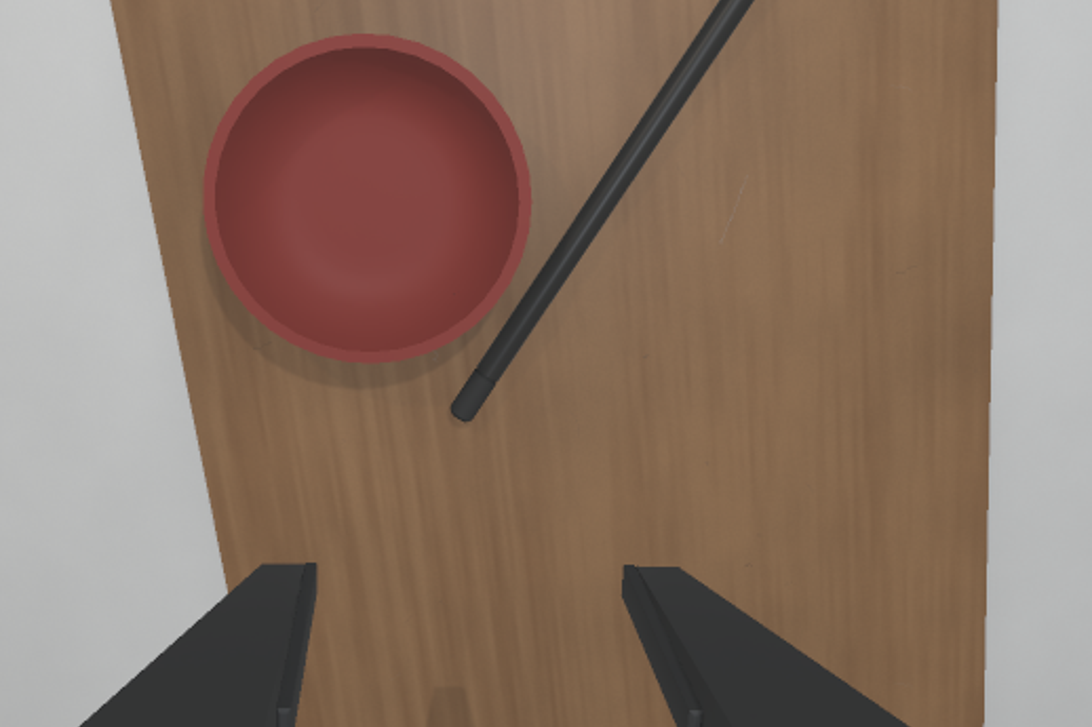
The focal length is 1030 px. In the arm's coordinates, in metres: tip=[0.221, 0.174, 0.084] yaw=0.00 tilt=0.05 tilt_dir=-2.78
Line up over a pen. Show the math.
Pen: at (618, 178)
Where the gripper would land: (460, 325)
Gap right in the picture ≈ 0.038 m
Gap up in the picture ≈ 0.040 m
Picture right, in the arm's axes = (cos(yaw), sin(yaw)) = (cos(0.00), sin(0.00)) = (1.000, 0.000)
Picture up, in the arm's axes = (-sin(yaw), cos(yaw)) = (0.000, 1.000)
Move = gap right * picture right + gap up * picture up = 0.038 * (1.000, 0.000) + 0.040 * (0.000, 1.000) = (0.038, 0.040) m
Goal = tip + move = (0.221, 0.174) + (0.038, 0.040) = (0.259, 0.214) m
Length of the move = sqrt(0.038^2 + 0.040^2) = 0.055 m
Already lined up (within 0.02 m)? 0.055 >= 0.02, so no
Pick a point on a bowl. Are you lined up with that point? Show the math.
Bowl: at (367, 199)
Where the gripper would land: (460, 325)
Gap right in the picture ≈ -0.025 m
Gap up in the picture ≈ 0.033 m
Picture right, in the arm's axes = (cos(yaw), sin(yaw)) = (cos(0.00), sin(0.00)) = (1.000, 0.000)
Picture up, in the arm's axes = (-sin(yaw), cos(yaw)) = (0.000, 1.000)
Move = gap right * picture right + gap up * picture up = -0.025 * (1.000, 0.000) + 0.033 * (0.000, 1.000) = (-0.025, 0.033) m
Goal = tip + move = (0.221, 0.174) + (-0.025, 0.033) = (0.196, 0.207) m
Length of the move = sqrt((-0.025)^2 + 0.033^2) = 0.041 m
Lined up (within 0.02 m)? 0.041 >= 0.02, so no
